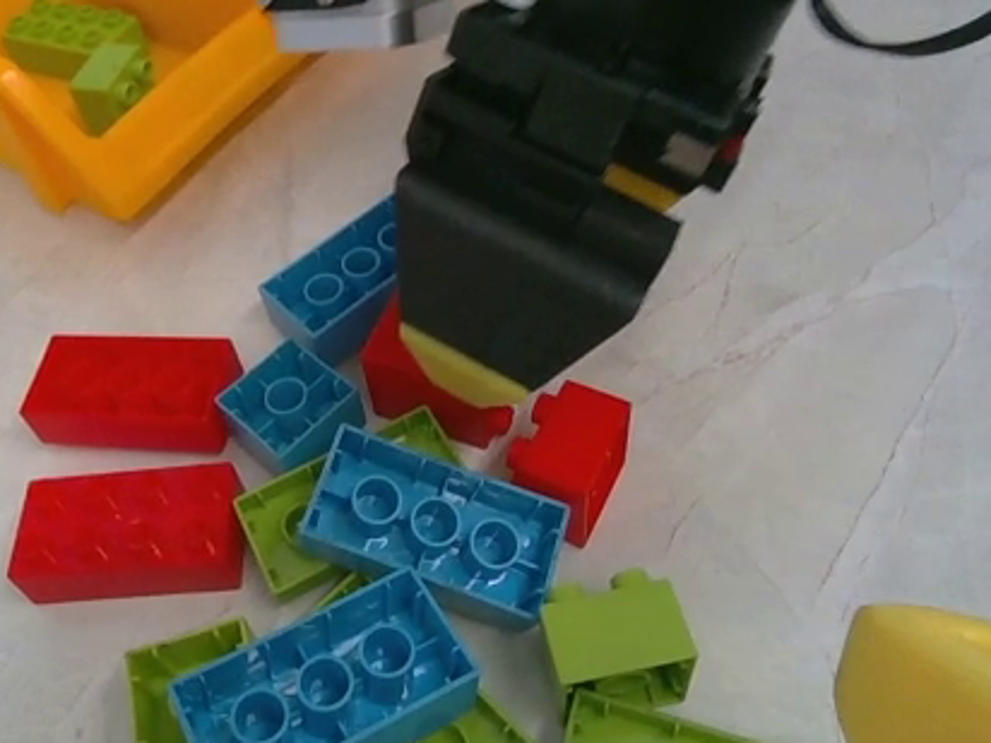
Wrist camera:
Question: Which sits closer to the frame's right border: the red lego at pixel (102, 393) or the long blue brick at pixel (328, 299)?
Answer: The long blue brick

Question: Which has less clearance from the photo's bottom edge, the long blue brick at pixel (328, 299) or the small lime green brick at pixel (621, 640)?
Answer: The small lime green brick

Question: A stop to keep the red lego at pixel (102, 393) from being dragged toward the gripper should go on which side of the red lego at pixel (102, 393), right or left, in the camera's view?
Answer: Right

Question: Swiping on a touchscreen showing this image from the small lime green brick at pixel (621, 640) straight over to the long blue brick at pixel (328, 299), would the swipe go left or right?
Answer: Left

